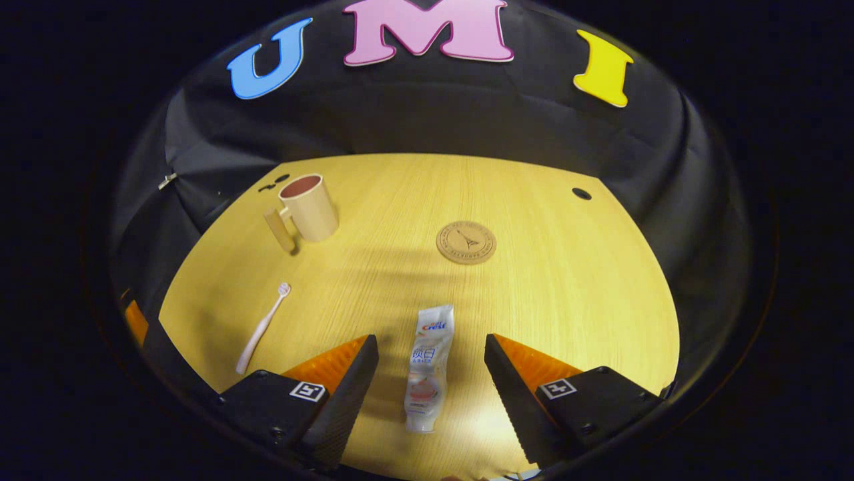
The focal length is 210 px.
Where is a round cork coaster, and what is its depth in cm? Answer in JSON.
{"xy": [466, 242], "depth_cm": 34.0}
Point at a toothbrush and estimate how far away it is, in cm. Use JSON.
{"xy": [261, 327], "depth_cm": 21.9}
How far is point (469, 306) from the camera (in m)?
0.261
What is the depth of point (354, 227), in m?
0.370
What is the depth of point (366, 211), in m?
0.402
